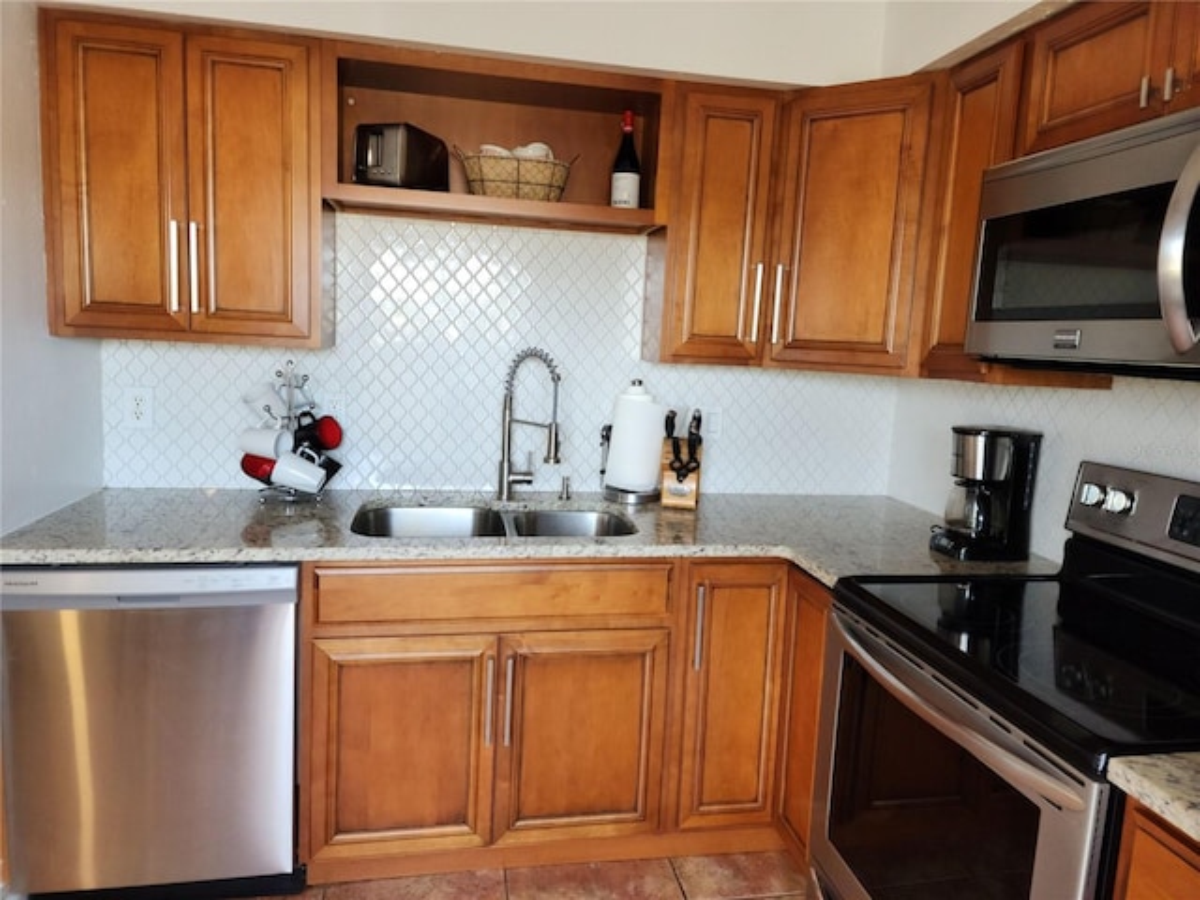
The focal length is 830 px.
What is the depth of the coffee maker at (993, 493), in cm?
208.4
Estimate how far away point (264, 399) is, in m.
2.467
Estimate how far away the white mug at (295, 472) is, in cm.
228.3
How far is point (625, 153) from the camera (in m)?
2.404
